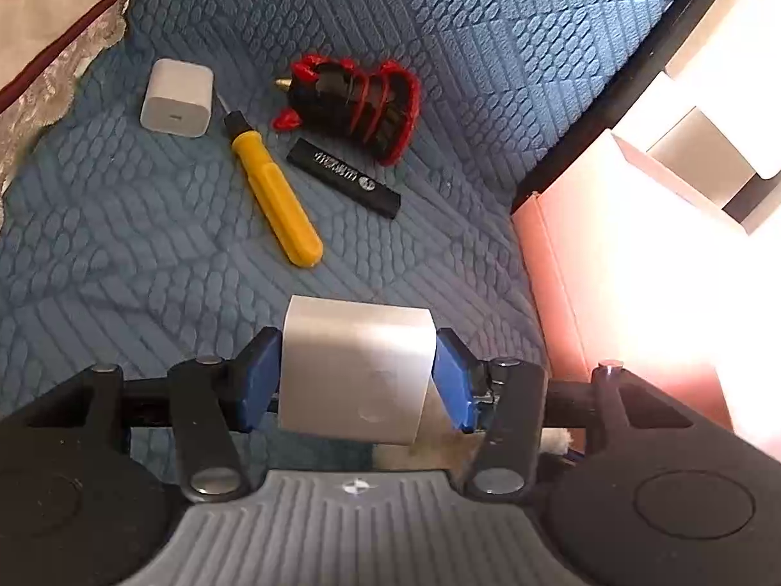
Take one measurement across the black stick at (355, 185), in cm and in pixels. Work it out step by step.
Physical size ≈ 8.9 cm
Edges: (290, 148), (399, 210)
Size in pixels = sqrt((399 - 290)^2 + (210 - 148)^2) = 125 px
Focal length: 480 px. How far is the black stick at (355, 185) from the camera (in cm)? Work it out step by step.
Depth = focal length * physical size / size in pixels = 480 * 8.9 / 125 = 34.2 cm
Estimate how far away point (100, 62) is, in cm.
28.6
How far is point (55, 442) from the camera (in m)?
0.06
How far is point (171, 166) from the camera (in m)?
0.28
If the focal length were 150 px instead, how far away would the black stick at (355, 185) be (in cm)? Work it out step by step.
Depth = focal length * physical size / size in pixels = 150 * 8.9 / 125 = 10.7 cm
